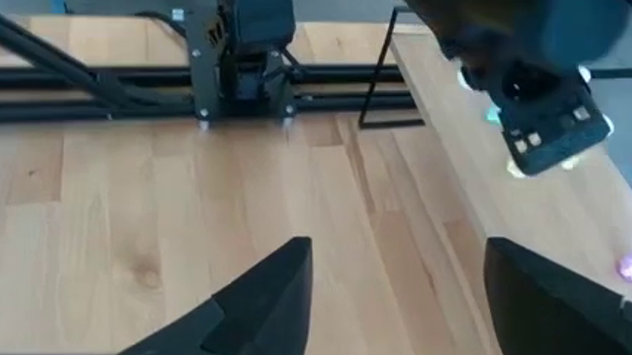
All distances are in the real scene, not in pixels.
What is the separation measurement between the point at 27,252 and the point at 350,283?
0.322 metres

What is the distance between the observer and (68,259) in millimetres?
476

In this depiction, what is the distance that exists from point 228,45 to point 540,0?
42.6 cm

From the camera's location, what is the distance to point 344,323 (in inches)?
19.25

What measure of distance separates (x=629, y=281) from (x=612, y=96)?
2.370 meters

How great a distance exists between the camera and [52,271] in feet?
1.532

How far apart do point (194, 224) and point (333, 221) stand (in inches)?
6.17

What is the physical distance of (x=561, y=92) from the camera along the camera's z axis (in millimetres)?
274

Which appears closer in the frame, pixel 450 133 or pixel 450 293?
pixel 450 133

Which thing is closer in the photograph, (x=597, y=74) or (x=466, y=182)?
(x=466, y=182)

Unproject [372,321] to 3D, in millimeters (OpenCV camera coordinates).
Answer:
(60, 152, 495)

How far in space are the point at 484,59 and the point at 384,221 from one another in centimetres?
30.6

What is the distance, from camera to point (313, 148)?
2.029ft

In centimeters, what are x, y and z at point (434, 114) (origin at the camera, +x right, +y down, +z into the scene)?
(12.3, -6.5, 48.3)

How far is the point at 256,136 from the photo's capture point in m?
0.613

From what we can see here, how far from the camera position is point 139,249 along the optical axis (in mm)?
496

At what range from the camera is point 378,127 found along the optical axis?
662 millimetres

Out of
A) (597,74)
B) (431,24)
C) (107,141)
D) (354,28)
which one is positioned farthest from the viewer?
(597,74)

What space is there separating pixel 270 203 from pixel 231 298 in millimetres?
485

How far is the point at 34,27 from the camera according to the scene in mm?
649

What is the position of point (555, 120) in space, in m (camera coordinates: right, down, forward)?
(0.142, -0.034, 0.271)

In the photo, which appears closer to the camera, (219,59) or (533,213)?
(533,213)

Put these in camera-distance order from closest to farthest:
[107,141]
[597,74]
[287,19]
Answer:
[287,19], [107,141], [597,74]
